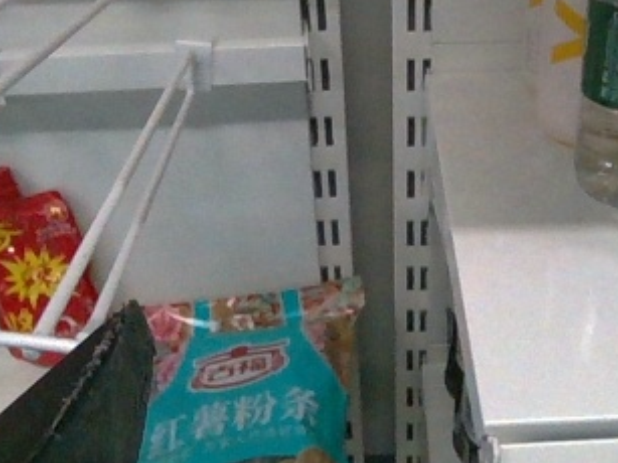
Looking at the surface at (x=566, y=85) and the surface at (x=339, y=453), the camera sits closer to the surface at (x=566, y=85).
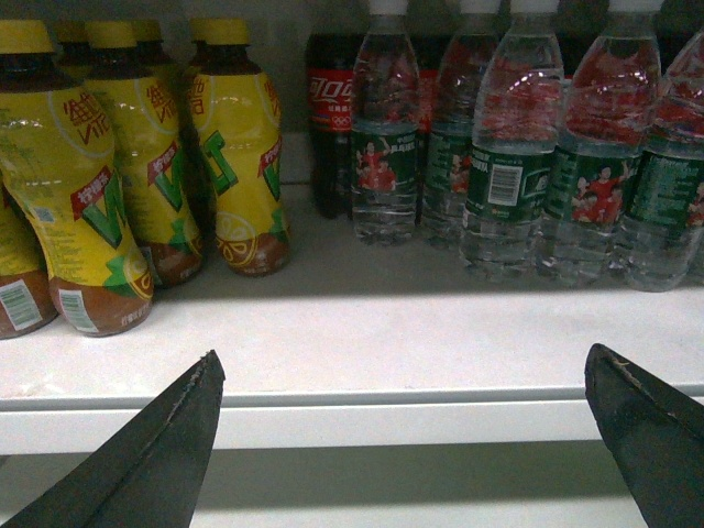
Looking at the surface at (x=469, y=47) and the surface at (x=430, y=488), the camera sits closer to the surface at (x=469, y=47).
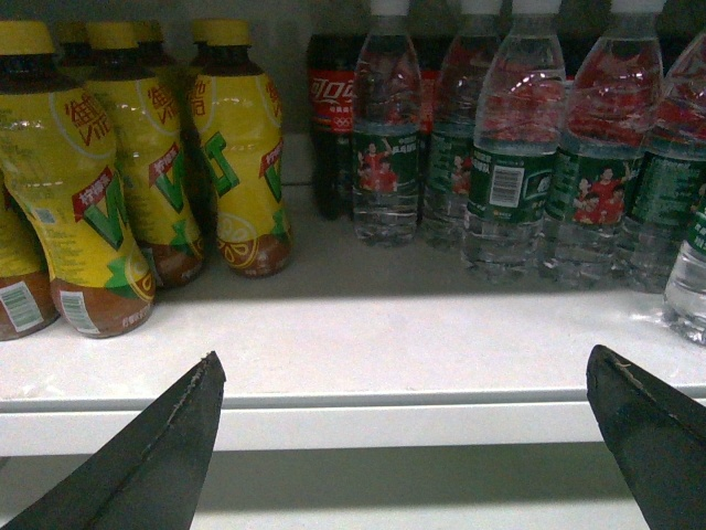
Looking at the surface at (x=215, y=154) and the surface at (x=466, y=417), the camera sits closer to the surface at (x=466, y=417).
